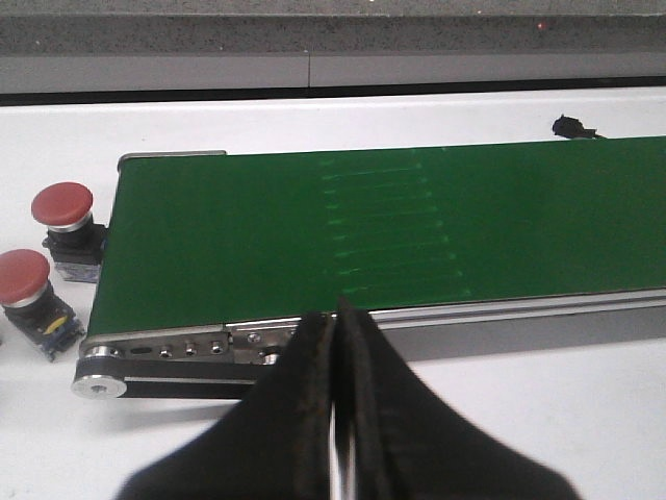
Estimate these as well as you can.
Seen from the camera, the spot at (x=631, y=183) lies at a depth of 0.398 m.
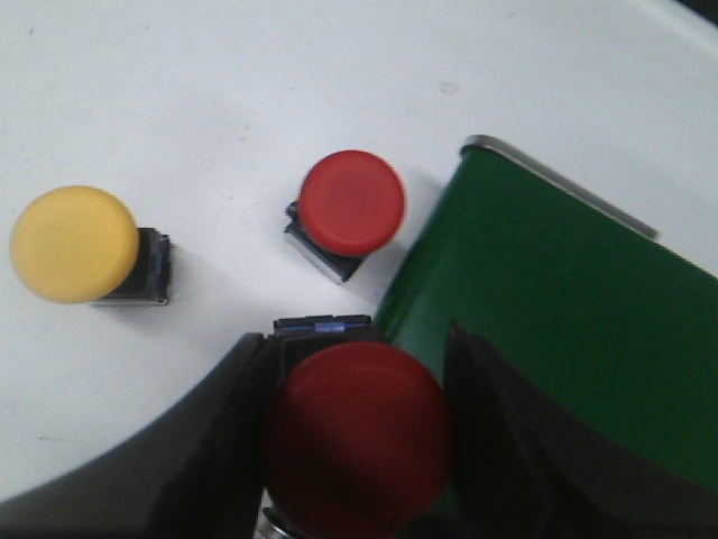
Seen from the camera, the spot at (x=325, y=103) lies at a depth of 0.279 m.
